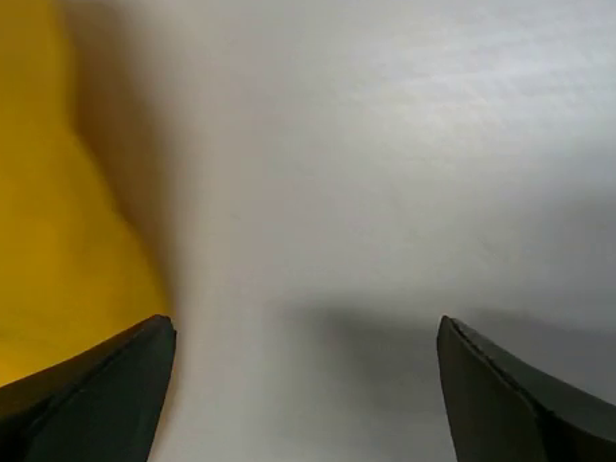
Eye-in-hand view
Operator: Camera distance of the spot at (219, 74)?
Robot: Approx. 0.208 metres
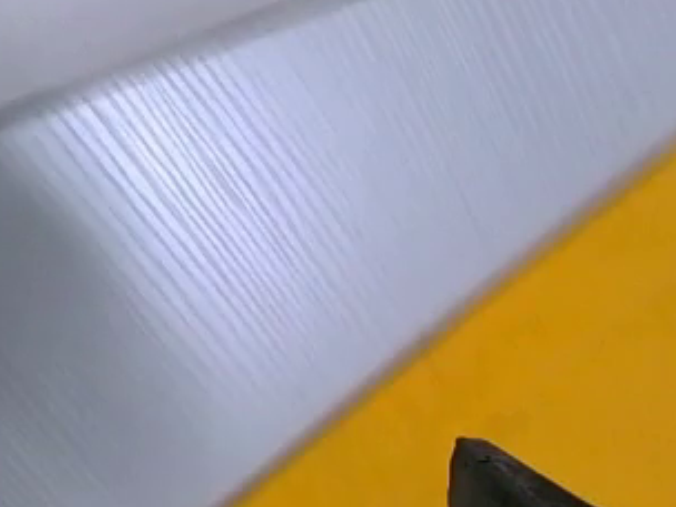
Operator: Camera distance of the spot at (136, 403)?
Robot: Approx. 0.286 metres
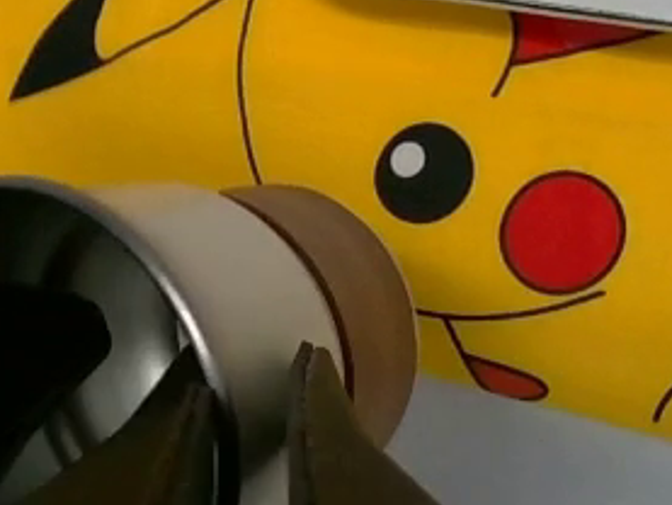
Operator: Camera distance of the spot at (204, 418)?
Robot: Approx. 0.116 metres
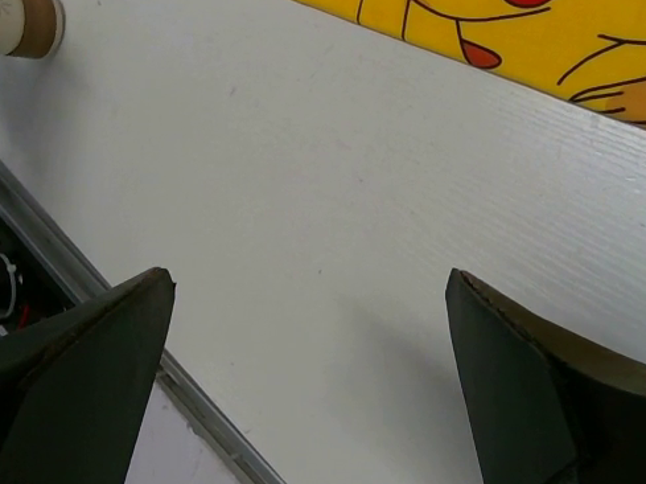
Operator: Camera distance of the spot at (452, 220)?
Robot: Approx. 0.271 metres
